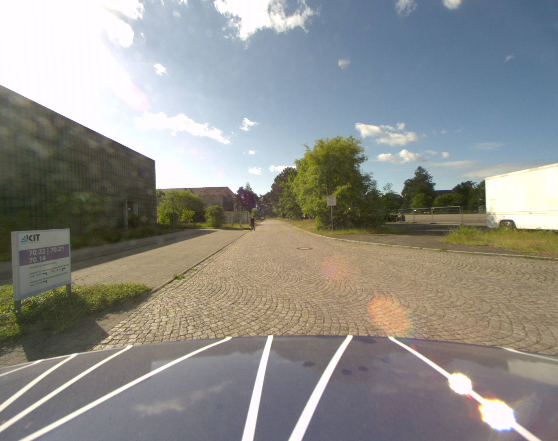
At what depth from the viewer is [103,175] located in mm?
23676

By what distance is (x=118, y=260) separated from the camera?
9251 mm

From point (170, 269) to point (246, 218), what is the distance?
37293 mm

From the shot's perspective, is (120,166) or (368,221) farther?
(120,166)

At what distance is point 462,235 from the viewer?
1153 cm

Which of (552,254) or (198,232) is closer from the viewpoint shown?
(552,254)

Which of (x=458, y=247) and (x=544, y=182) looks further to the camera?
(x=544, y=182)

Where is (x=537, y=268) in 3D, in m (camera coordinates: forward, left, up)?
(7.36, -7.75, -1.43)

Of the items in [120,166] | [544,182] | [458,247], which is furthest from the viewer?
[120,166]

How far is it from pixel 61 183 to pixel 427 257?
25.9 metres

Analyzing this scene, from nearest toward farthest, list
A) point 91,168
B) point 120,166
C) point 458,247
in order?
point 458,247
point 91,168
point 120,166

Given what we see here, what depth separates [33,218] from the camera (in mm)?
16452

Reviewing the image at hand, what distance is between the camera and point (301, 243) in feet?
45.5

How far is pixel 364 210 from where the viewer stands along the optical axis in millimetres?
19512

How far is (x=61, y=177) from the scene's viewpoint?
18734 millimetres

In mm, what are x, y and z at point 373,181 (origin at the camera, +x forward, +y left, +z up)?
(20183, -7943, 3281)

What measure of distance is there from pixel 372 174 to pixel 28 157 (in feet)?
85.3

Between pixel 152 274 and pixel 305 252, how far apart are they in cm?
631

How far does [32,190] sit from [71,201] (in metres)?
5.94

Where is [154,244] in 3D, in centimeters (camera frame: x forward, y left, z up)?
(1430, 773, -149)

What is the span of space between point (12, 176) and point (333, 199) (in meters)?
22.3

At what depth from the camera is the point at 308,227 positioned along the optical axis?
24974mm

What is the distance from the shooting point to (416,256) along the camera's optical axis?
9.37 meters
